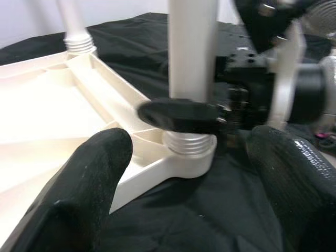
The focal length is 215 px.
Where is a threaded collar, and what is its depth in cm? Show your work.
Position in the image: (189, 143)
Edges: (163, 141), (210, 146)
Apparent span = √((210 - 163)² + (146 - 141)²) = 47 px
Actual span ≈ 4.2 cm
Depth = focal length · actual span / apparent span = 215 · 4.2 / 47 = 19.2 cm
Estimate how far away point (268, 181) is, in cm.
8.0
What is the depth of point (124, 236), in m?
0.160
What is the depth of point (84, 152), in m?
0.071
